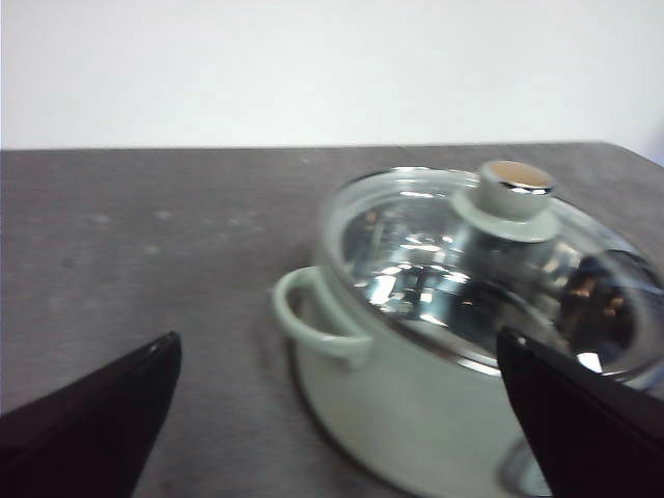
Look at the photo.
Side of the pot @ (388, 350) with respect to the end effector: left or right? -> Pretty sure it's right.
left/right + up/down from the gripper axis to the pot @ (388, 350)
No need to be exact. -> Move the gripper 0.03 meters right and 0.07 meters down.
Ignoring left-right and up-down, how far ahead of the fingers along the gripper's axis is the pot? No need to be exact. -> 0.11 meters ahead.
